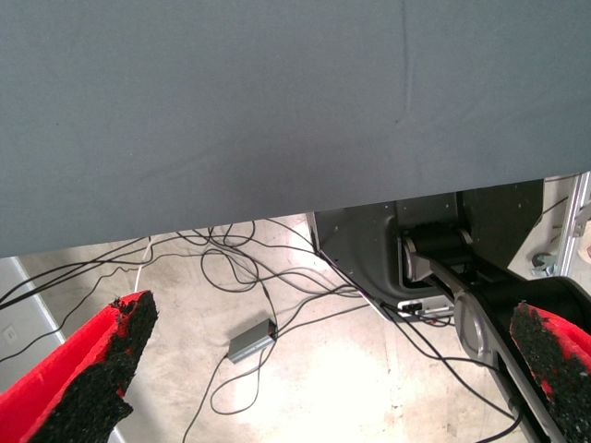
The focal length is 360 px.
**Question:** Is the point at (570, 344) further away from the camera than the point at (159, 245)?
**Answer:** No.

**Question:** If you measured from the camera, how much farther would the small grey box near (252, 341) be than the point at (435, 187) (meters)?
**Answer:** 1.06 m.

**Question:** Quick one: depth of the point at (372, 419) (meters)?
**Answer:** 1.68 m.

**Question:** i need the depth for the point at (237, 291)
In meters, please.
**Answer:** 1.33 m.

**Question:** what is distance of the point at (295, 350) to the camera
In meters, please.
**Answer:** 1.47 m.

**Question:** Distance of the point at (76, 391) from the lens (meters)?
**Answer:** 0.06 m.

